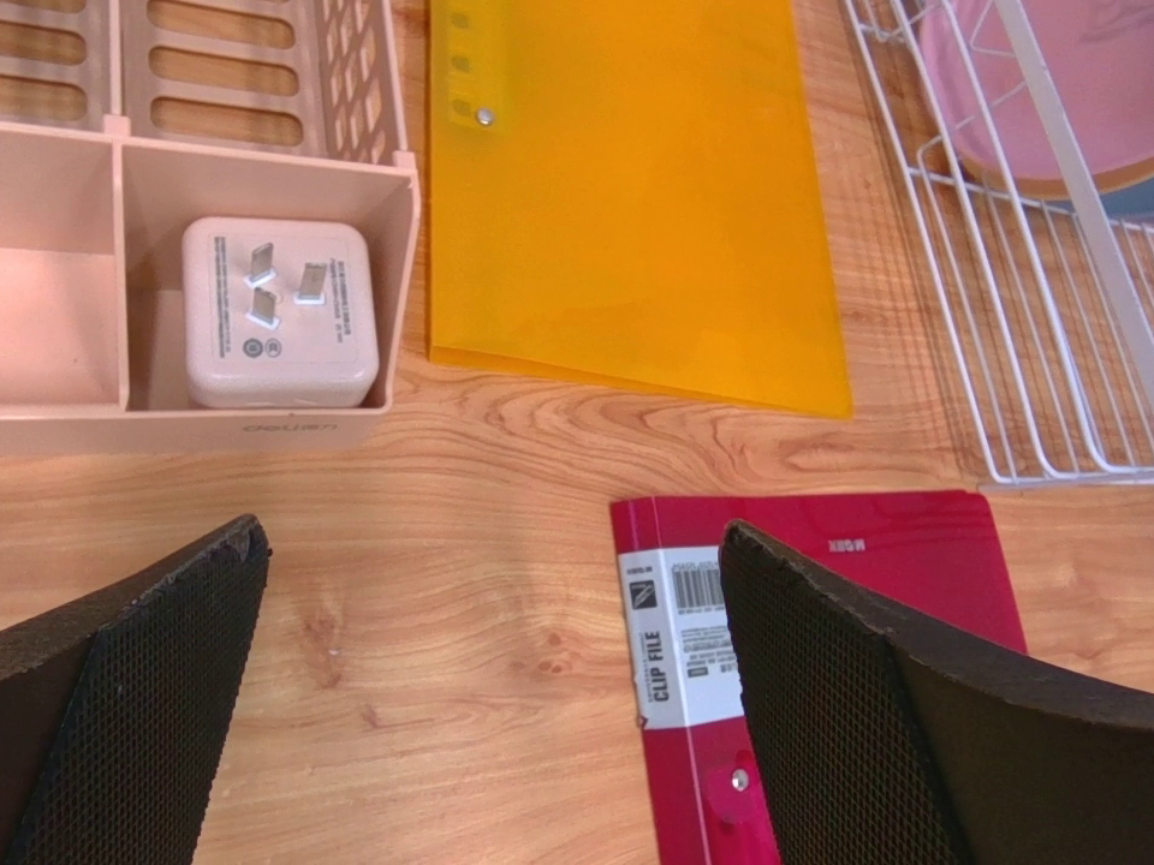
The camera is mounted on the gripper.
<question>In image coordinates, is the white adapter located right or left of the pink plate located at (1148, 58)?</question>
<answer>left</answer>
<question>Against the pink plate located at (1148, 58), is the white adapter farther from or nearer to the camera? Reply farther or closer.</question>
<answer>closer</answer>
<question>depth check: moving the rack located at (1074, 292) to the white adapter, does it go closer to the camera or farther from it?</question>
<answer>closer</answer>
<question>Which vertical direction in the frame gets the rack located at (1074, 292) over to the pink plate located at (1148, 58)?</question>
<answer>up</answer>
<question>Fingers open to 9 centimetres. Is the white adapter too wide for them?</question>
<answer>no</answer>
<question>Getting the rack located at (1074, 292) to the white adapter means moving it which way on screen, right or left?</question>
<answer>left</answer>
